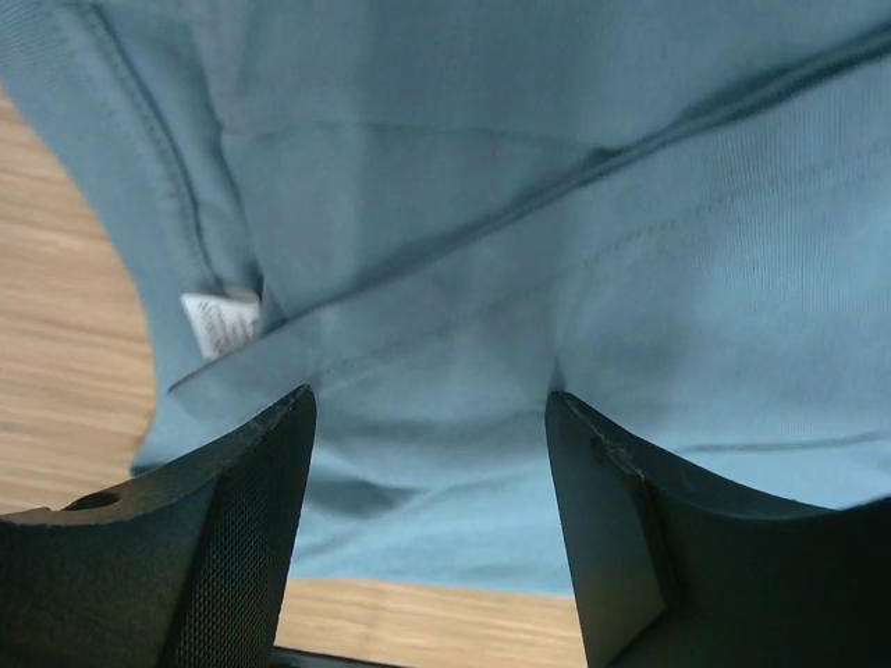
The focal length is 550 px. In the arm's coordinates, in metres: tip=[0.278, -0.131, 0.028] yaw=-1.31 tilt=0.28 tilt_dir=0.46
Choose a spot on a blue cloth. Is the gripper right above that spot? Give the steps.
Blue cloth: at (487, 205)
Going straight down, the gripper lands at: (436, 386)
Gap right in the picture ~ 0.012 m
Gap up in the picture ~ 0.053 m
Picture right, in the arm's axes = (cos(yaw), sin(yaw)) = (cos(-1.31), sin(-1.31)) = (0.258, -0.966)
Picture up, in the arm's axes = (-sin(yaw), cos(yaw)) = (0.966, 0.258)
Move = gap right * picture right + gap up * picture up = 0.012 * (0.258, -0.966) + 0.053 * (0.966, 0.258) = (0.054, 0.002) m
Goal = tip + move = (0.278, -0.131) + (0.054, 0.002) = (0.332, -0.129) m
Distance to move = sqrt(0.054**2 + 0.002**2) = 0.054 m
Lined up (within 0.02 m)? 0.054 >= 0.02, so no
